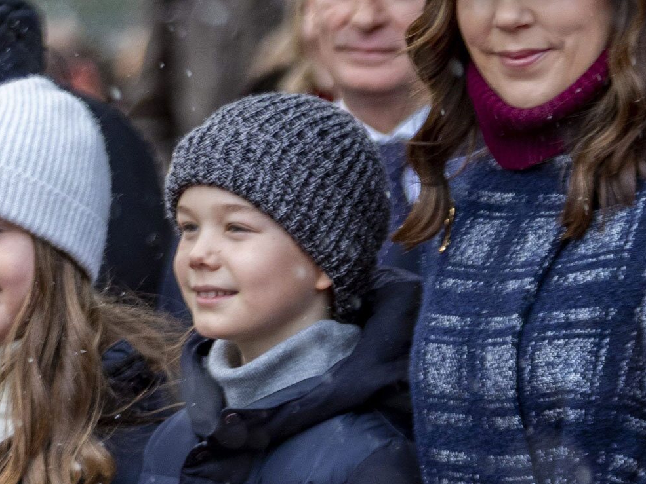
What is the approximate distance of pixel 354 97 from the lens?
7.79 m

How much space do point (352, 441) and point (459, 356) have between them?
583 mm

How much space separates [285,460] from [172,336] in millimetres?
1340

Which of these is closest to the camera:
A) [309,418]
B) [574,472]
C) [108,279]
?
[574,472]

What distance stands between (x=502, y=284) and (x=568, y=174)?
211mm

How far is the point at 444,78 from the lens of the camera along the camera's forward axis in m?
5.82

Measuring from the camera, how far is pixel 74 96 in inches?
290

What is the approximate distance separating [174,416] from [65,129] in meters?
0.97

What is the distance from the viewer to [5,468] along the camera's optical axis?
6310 millimetres

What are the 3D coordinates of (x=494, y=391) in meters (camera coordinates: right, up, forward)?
(0.27, -0.24, 5.07)

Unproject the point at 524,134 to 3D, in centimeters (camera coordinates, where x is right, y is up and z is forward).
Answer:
(34, 18, 535)

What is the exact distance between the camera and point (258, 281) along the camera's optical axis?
610 centimetres

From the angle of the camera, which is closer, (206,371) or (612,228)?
(612,228)

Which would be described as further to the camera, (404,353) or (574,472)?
(404,353)

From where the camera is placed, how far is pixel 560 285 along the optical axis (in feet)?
16.5

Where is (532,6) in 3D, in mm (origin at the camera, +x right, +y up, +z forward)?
(347, 390, 5329)

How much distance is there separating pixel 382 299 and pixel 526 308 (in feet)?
3.86

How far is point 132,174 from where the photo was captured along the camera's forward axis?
7896 millimetres

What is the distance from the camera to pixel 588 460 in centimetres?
493

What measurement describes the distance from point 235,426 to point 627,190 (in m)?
1.17

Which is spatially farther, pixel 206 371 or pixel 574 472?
pixel 206 371

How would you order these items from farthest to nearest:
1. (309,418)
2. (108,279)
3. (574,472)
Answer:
(108,279), (309,418), (574,472)

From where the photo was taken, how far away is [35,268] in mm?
6744
